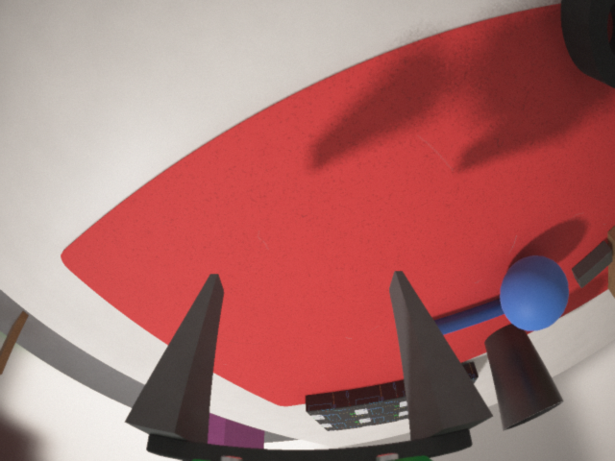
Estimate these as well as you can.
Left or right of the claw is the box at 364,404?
Right
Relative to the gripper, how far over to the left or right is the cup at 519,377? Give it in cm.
Right: 19.1 centimetres
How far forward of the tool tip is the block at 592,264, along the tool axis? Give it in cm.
Roughly 3.9 centimetres
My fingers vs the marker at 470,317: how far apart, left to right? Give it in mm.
Right: 130 millimetres
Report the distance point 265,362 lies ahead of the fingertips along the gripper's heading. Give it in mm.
Roughly 43 millimetres
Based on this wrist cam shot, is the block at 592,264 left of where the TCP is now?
Nope
